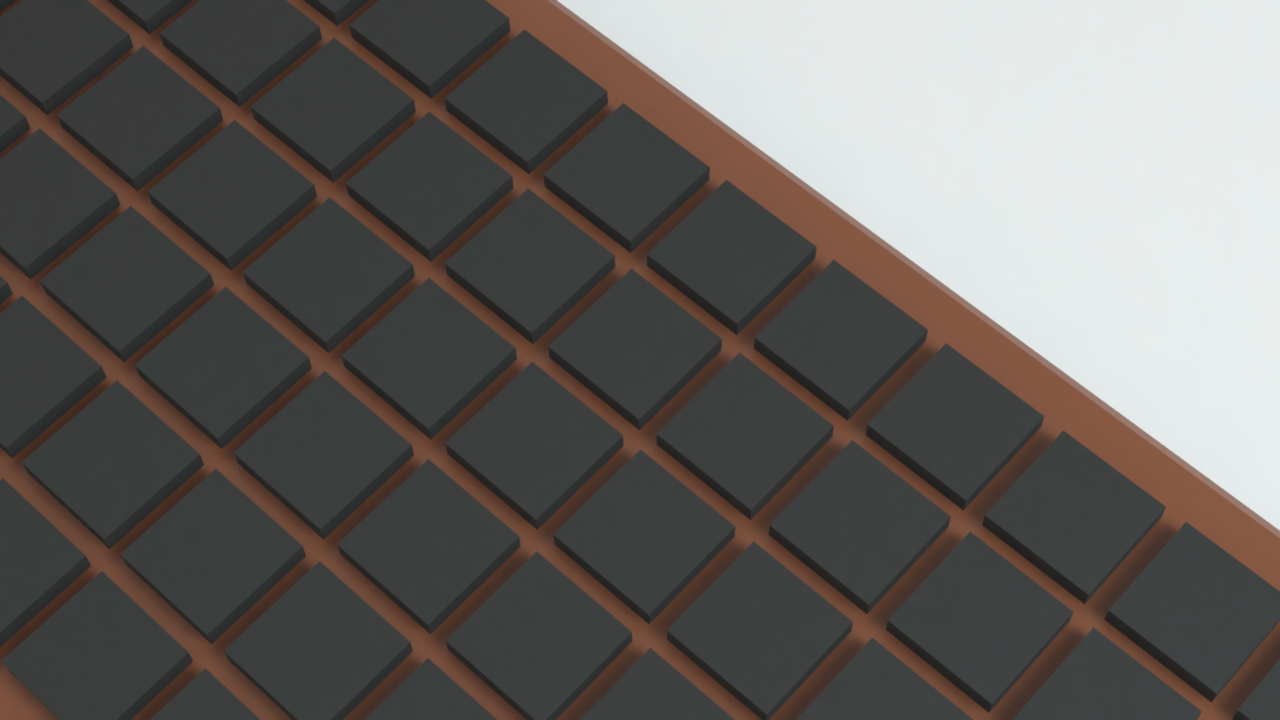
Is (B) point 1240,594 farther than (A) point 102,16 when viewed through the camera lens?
No

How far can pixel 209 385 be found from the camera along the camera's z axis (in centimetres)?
29.0

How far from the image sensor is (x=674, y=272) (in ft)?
0.975

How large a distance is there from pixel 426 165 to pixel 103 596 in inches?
2.88

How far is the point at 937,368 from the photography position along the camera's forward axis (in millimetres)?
290

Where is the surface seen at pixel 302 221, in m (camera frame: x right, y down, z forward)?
(-0.045, -0.019, 0.302)

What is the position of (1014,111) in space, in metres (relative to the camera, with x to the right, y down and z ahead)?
(0.055, -0.036, 0.330)

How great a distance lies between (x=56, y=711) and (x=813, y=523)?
0.094 meters

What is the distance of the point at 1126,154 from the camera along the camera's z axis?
0.326 m

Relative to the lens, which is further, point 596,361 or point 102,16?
point 102,16

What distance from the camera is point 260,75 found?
31.4 cm

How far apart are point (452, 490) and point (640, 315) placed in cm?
3.5

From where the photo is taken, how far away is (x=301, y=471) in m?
0.284

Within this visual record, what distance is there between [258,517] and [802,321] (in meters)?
0.074

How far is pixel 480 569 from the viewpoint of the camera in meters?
0.277

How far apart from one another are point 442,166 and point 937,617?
9.2 centimetres

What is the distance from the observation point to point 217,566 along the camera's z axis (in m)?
0.277

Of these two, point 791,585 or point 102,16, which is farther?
point 102,16

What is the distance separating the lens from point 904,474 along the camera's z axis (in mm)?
286

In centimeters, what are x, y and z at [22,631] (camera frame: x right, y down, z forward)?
(-7.6, 3.3, 27.7)

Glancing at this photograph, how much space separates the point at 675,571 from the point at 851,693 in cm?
2.6
